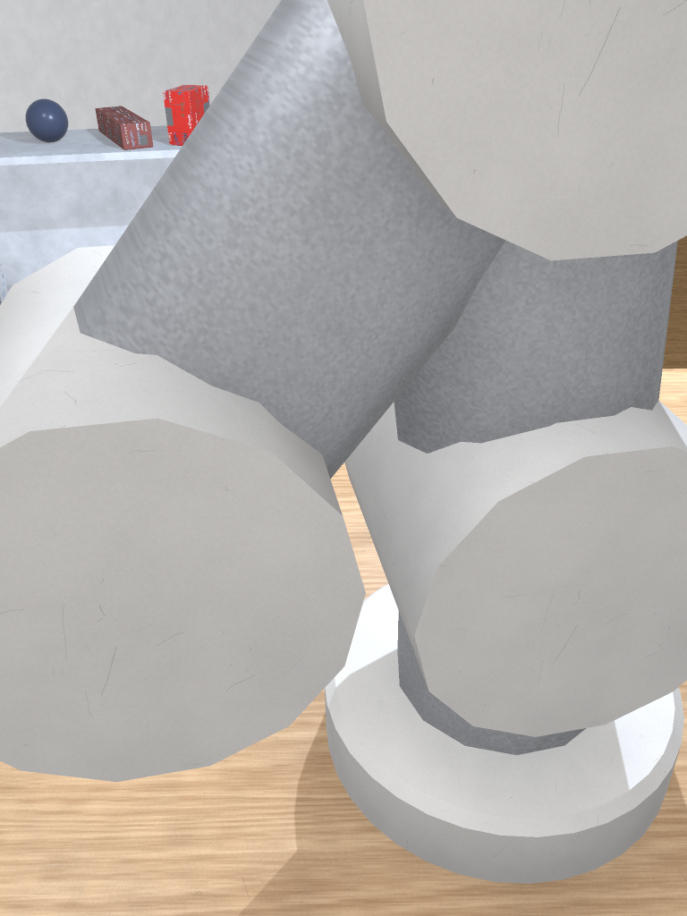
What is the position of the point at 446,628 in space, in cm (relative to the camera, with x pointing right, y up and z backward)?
(2.8, -4.7, -22.2)

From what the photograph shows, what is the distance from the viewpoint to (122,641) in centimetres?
18.4

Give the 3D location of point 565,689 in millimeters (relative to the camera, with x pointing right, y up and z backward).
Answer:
(68, -71, -246)

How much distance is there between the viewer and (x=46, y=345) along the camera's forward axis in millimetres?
188

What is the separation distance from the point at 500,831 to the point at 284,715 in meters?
0.106

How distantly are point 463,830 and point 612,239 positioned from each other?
0.198 metres

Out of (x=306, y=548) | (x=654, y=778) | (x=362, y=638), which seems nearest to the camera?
(x=306, y=548)

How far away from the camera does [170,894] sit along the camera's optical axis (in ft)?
0.928

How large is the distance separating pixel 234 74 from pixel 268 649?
0.447ft

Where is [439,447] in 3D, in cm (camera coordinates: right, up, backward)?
(2.8, 0.3, -23.3)

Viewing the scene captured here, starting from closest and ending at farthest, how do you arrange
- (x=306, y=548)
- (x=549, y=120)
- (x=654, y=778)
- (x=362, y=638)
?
(x=549, y=120) < (x=306, y=548) < (x=654, y=778) < (x=362, y=638)

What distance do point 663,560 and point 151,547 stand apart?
0.462ft

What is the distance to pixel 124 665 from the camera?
0.617ft

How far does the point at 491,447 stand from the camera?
0.718 ft

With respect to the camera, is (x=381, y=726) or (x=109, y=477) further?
(x=381, y=726)

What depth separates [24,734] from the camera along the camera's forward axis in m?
0.193

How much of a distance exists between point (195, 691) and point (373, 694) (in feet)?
0.425

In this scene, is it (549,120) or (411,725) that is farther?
(411,725)

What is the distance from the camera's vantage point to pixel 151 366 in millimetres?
176

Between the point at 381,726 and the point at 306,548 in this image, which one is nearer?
the point at 306,548

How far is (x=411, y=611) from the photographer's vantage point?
224 mm

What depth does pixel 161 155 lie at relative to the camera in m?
1.281

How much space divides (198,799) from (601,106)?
277mm
